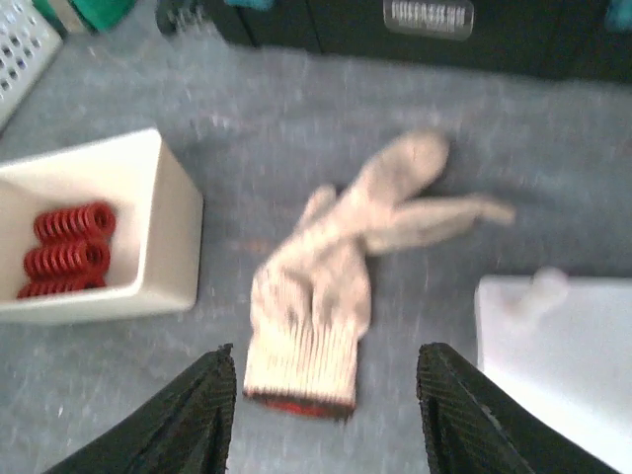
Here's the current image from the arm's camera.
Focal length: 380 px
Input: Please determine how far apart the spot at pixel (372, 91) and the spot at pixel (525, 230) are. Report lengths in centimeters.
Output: Just about 15.6cm.
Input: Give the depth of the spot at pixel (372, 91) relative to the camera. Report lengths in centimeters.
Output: I'd estimate 30.5cm.
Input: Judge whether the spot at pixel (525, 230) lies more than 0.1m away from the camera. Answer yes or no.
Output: yes
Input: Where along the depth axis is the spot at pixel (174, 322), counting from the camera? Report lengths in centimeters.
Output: About 27.0cm from the camera.
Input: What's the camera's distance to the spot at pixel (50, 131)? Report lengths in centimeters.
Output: It's roughly 38.6cm from the lens.
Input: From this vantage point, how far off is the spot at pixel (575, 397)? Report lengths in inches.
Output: It's roughly 7.3in from the lens.
